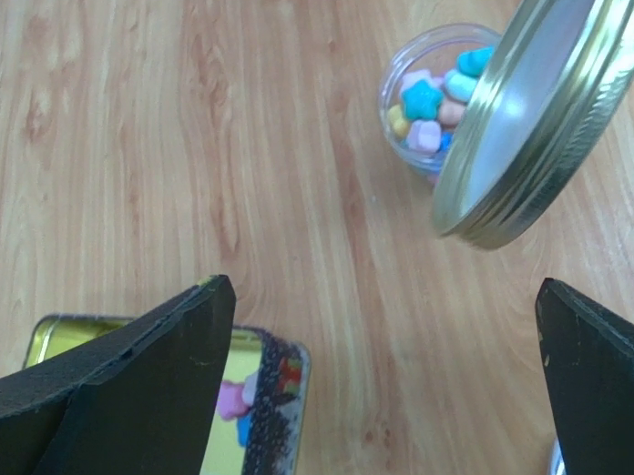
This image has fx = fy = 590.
Input: does the camera sit more than 1100 mm from the spot at (193, 166)
Output: no
Input: does the camera sit more than 290 mm from the spot at (556, 298)
Output: no
Input: does the camera sit more than 50 mm from the spot at (98, 348)
Output: yes
Input: does the camera sit more than 600 mm from the spot at (422, 320)
Output: no
